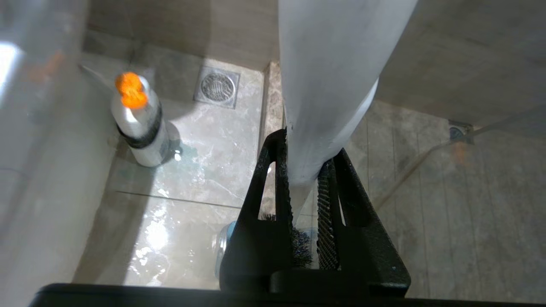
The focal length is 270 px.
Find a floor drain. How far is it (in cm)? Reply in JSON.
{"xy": [216, 84], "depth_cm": 69.0}
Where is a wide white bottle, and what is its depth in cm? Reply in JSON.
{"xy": [137, 112], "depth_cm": 37.9}
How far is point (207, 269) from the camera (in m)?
0.545
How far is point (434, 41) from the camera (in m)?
0.579
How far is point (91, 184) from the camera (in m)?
0.488
